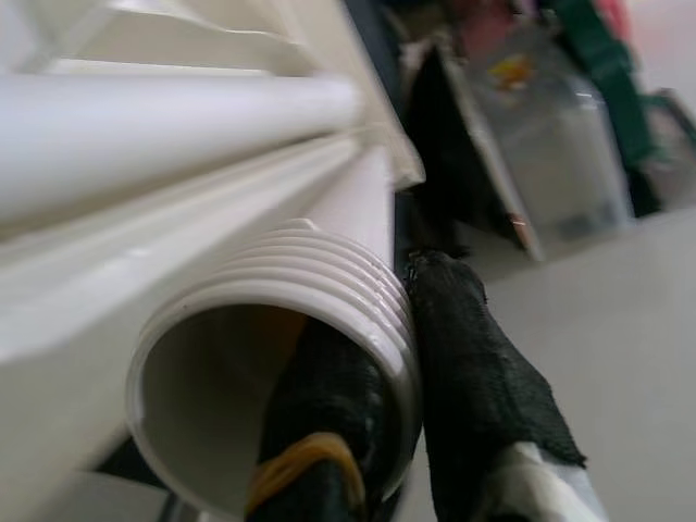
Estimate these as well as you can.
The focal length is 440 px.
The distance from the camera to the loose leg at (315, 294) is 6.1 cm.
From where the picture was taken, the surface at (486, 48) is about 79.6 cm away.
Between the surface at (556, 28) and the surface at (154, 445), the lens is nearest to the surface at (154, 445).
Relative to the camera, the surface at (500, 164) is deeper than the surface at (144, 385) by 57.9 cm.
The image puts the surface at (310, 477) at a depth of 6.0 cm.
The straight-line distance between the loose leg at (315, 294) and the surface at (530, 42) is 85.4 cm.
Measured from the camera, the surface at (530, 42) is 75.8 cm away.
